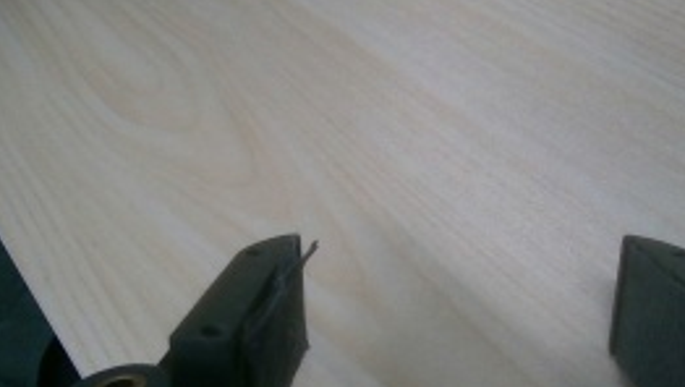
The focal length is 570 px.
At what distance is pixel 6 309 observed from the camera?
0.890 ft

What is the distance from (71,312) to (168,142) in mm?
53

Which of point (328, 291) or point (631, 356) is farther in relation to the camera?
point (328, 291)

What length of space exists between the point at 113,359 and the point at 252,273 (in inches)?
3.13

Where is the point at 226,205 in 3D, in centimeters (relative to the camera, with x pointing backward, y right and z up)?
(-15.3, -3.0, -0.3)

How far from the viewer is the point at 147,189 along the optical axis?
16.6 cm

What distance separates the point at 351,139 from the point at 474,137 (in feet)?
0.104

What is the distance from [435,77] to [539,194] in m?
0.044

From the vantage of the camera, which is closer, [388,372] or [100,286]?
[388,372]

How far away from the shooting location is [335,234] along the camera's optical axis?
13.7 cm

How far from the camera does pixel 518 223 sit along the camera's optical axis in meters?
0.121

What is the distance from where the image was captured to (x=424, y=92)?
146 millimetres

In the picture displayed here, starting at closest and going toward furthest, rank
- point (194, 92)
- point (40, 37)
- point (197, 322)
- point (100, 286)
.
point (197, 322) < point (100, 286) < point (194, 92) < point (40, 37)

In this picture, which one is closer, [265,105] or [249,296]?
[249,296]

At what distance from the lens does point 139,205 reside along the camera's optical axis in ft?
0.538

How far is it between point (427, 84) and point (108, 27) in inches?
4.77

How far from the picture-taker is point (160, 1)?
20.4 centimetres

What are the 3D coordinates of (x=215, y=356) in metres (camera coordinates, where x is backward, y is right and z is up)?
(-0.066, -0.014, -0.019)

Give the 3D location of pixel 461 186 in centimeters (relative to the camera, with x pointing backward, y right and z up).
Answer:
(-13.0, 2.8, 0.1)

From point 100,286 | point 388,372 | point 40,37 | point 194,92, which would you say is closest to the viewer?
point 388,372

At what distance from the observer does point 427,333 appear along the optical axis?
11.7 centimetres

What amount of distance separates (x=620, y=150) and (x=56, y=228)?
153 mm

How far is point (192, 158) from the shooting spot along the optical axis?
0.542ft
